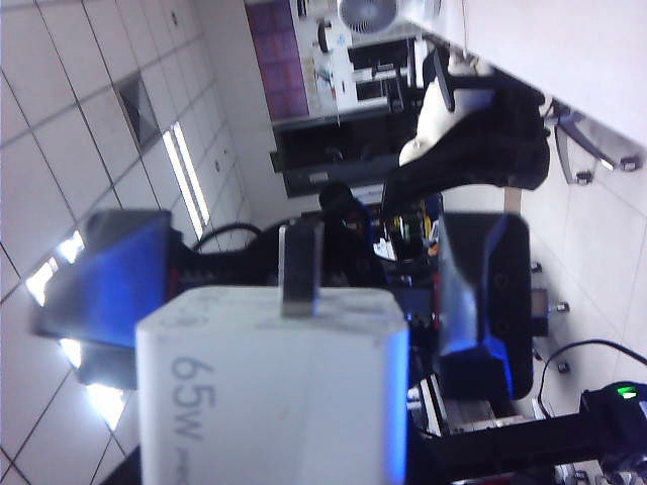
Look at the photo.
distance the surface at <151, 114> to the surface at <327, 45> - 1.73 meters
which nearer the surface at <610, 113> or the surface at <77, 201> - The surface at <610, 113>
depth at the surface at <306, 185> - 6.90 meters
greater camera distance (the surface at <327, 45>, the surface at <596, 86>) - The surface at <327, 45>
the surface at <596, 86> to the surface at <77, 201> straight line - 3.13 meters
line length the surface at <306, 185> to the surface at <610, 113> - 6.37 meters
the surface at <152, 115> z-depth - 4.29 meters
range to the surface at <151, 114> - 4.27 meters
